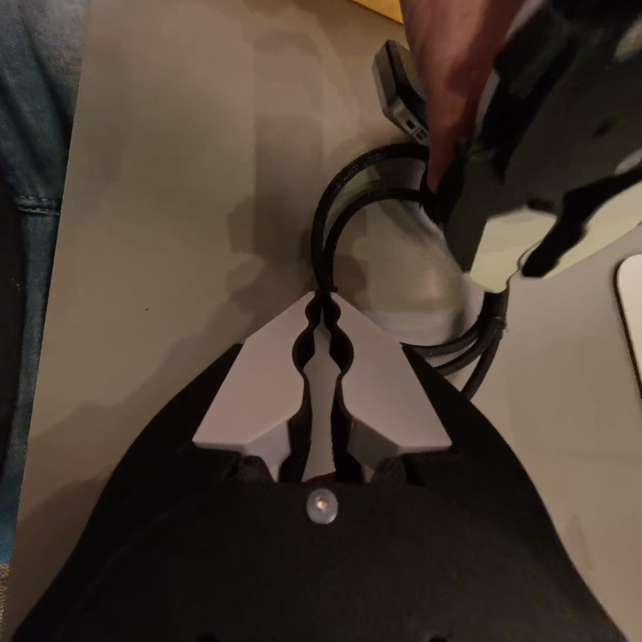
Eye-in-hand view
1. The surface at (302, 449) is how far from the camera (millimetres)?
160 millimetres
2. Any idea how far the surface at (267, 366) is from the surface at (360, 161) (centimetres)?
16.7 centimetres
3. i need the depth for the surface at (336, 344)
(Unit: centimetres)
10.8 centimetres
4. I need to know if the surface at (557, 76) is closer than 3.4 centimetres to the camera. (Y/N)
N
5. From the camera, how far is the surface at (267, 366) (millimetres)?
86 millimetres
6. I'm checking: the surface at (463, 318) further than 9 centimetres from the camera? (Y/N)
Y
